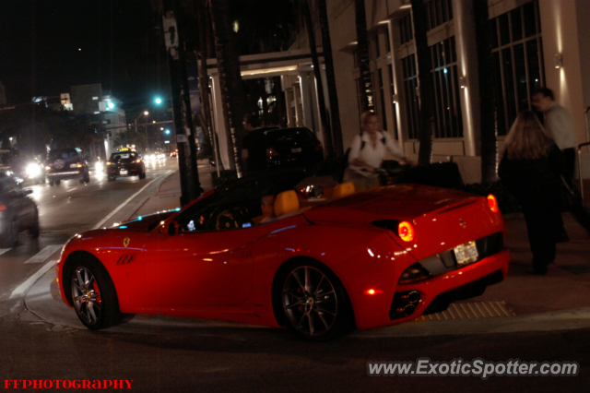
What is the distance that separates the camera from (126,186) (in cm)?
3083

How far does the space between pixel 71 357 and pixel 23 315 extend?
2.13m

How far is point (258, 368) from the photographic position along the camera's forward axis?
5.03 meters

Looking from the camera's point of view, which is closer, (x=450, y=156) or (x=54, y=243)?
(x=54, y=243)

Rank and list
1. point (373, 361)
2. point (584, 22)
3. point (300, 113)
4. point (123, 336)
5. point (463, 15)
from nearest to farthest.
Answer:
point (373, 361) → point (123, 336) → point (584, 22) → point (463, 15) → point (300, 113)

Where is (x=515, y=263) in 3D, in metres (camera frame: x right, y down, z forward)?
(2.43, 0.73, 7.56)

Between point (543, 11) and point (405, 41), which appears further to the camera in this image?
point (405, 41)

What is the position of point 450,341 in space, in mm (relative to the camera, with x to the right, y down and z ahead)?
(1203, 1124, 5324)

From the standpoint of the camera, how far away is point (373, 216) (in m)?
5.14

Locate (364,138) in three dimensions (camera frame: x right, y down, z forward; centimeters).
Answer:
(83, -68, 817)

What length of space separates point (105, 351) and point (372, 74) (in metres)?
24.7

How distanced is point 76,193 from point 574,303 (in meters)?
24.9

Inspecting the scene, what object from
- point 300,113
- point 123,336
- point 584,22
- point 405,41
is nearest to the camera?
point 123,336

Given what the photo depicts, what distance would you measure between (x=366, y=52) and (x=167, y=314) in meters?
15.0

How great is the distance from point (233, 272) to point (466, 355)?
1.97 m

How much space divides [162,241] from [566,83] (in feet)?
33.6

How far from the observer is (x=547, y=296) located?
6211 mm

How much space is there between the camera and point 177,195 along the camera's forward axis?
2277 cm

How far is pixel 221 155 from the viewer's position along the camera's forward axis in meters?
34.6

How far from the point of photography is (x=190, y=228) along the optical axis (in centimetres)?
634

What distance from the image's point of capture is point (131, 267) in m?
6.41

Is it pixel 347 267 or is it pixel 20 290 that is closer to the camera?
pixel 347 267

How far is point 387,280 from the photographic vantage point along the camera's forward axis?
493cm
